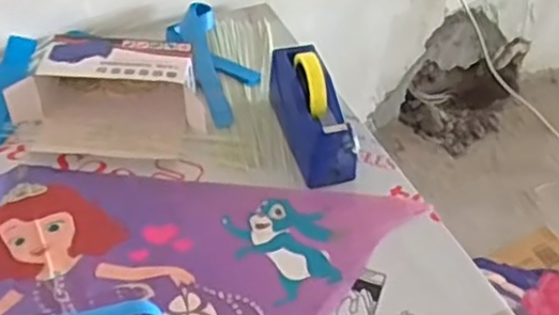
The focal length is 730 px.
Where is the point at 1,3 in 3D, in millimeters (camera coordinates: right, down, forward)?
(-420, -233, 1130)

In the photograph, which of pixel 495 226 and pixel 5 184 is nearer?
pixel 5 184

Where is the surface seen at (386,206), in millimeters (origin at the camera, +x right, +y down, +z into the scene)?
(140, 64, 949)

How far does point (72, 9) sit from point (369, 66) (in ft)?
2.142

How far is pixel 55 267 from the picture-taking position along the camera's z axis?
0.884m

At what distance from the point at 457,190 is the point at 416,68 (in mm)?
289

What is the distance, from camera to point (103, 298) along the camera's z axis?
2.795 ft

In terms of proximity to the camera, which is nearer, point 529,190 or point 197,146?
point 197,146

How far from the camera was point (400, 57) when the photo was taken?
62.68 inches

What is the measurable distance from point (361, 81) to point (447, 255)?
0.770 metres

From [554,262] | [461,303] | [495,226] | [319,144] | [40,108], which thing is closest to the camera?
[461,303]

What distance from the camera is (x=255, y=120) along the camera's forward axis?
107.1 centimetres

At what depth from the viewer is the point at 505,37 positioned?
167.4 cm

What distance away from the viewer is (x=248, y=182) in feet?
3.237

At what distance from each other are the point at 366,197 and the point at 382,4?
62.5 cm

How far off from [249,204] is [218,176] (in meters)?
0.067

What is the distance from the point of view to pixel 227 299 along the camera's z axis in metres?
0.855

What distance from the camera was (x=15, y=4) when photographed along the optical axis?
1.141 metres

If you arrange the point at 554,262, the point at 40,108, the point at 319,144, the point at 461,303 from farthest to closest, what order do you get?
the point at 554,262 → the point at 40,108 → the point at 319,144 → the point at 461,303

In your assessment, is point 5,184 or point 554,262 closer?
point 5,184

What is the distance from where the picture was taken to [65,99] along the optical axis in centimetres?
110.2

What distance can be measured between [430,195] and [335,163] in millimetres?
761

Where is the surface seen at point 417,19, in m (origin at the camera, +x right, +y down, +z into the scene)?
(0.292, -0.293, 1.531)
